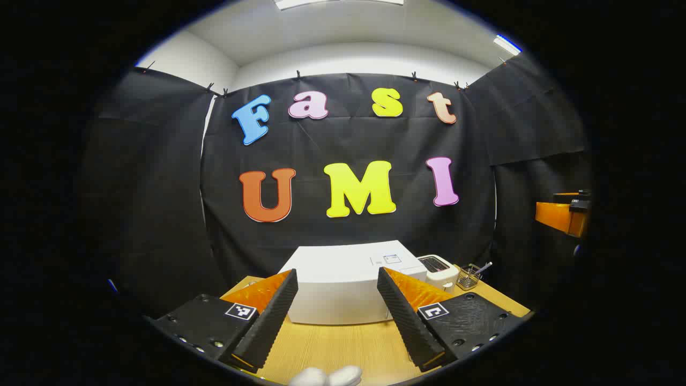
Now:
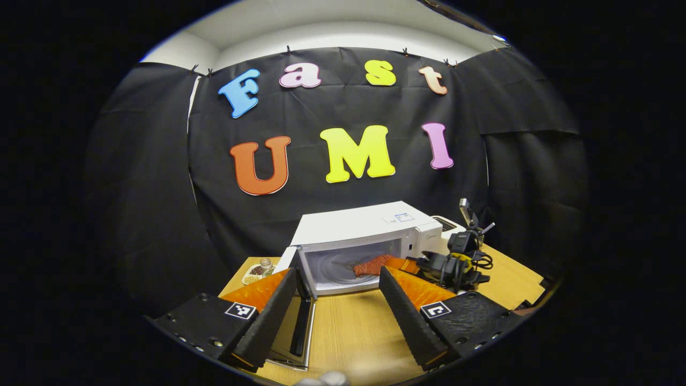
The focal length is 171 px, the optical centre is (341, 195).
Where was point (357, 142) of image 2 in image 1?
[359, 178]
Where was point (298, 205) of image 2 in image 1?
[299, 234]
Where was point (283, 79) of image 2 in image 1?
[292, 108]
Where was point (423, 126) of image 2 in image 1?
[428, 161]
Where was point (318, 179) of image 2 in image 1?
[319, 212]
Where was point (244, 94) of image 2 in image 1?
[255, 121]
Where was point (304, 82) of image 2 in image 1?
[311, 113]
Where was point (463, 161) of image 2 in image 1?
[470, 197]
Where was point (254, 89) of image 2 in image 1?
[265, 116]
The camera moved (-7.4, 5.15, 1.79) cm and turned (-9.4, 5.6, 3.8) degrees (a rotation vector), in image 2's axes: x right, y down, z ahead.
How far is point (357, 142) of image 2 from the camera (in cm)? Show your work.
In image 1: (359, 178)
Lens distortion: too large to triangulate
Depth by eye ~ 77.2 cm
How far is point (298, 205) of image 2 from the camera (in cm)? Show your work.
In image 1: (299, 234)
Lens distortion: too large to triangulate
Depth by eye ~ 75.8 cm
